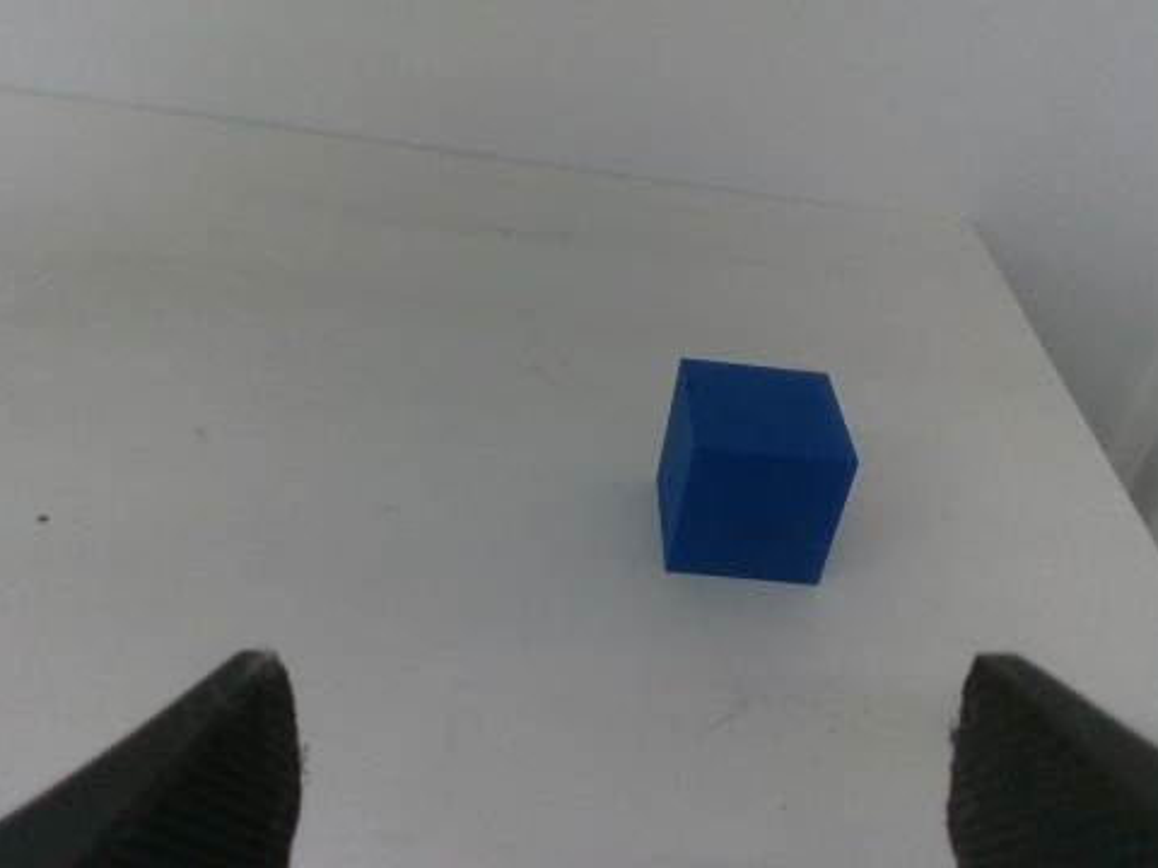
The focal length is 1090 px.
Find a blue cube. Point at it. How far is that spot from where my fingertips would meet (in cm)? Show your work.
Where the fingertips would meet: at (636, 722), depth ≈ 11.9 cm
Blue cube: at (758, 468), depth ≈ 33.2 cm
Forward = object depth − fingertip depth = 33.2 − 11.9 = 21.3 cm
Right of the fingertips ≈ 4.9 cm
Down from the fingertips ≈ -2.0 cm
Distance = √(forward² + right² + down²) = √(21.3² + 4.9² + (-2.0)²) = 21.9 cm
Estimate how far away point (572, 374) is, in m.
0.450
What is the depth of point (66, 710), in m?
0.287
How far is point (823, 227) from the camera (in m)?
0.612
